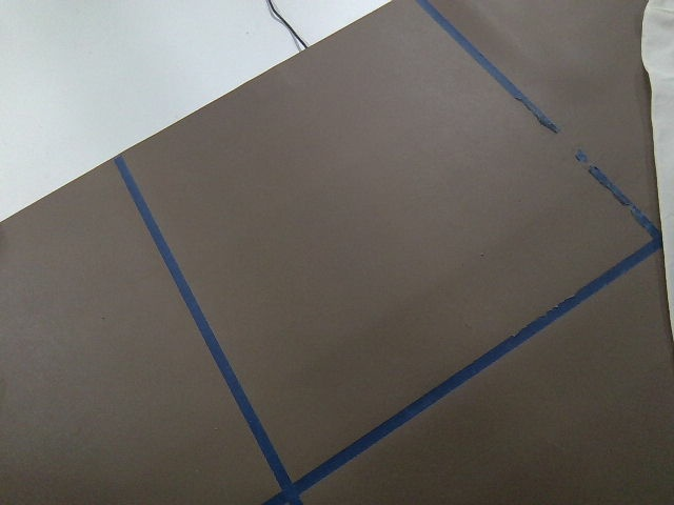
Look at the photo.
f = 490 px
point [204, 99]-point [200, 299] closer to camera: point [200, 299]
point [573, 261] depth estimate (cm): 45
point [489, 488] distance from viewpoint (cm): 39
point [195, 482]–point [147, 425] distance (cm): 7
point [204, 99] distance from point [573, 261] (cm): 53
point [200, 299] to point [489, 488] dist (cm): 31
